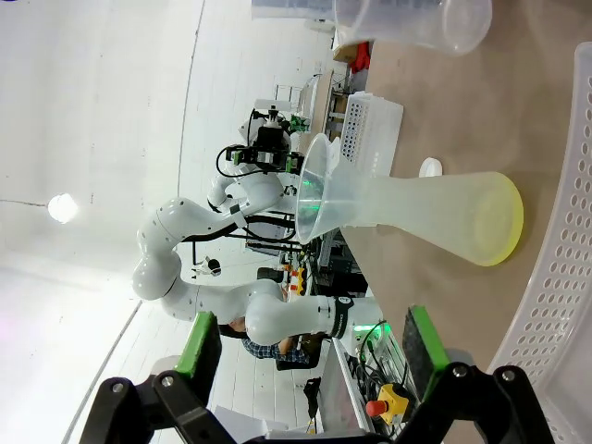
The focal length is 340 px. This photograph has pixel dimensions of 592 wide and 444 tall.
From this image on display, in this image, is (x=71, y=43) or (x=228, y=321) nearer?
(x=228, y=321)

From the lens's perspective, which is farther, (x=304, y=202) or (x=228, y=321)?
(x=228, y=321)

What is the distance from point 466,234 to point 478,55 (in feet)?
0.896

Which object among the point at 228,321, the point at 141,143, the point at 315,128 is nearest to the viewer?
the point at 228,321

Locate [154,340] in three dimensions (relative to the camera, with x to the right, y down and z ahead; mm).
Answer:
(-1623, 1286, 3394)

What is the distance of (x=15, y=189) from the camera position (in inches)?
153.71

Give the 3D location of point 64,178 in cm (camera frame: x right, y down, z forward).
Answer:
(-348.5, -72.1, 407.9)

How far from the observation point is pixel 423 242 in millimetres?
506

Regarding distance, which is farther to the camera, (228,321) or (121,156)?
(121,156)

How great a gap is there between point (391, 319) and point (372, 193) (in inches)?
14.60

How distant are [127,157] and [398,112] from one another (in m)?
4.420

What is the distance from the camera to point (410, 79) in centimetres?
60.4

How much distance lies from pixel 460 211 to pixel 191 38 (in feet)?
14.431

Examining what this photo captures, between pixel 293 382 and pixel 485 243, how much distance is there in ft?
10.834

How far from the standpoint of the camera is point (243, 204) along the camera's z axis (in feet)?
2.782

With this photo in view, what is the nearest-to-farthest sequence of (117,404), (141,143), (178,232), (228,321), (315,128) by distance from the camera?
(117,404) → (178,232) → (228,321) → (315,128) → (141,143)

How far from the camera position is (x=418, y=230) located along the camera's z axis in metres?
0.303

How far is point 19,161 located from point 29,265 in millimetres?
1599

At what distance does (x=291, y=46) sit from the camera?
3873 mm

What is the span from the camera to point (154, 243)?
2.672ft

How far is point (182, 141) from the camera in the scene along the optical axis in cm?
418.1

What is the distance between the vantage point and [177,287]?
86.4 centimetres

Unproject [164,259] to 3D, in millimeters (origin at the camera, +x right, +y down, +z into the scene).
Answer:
(-352, 84, 826)
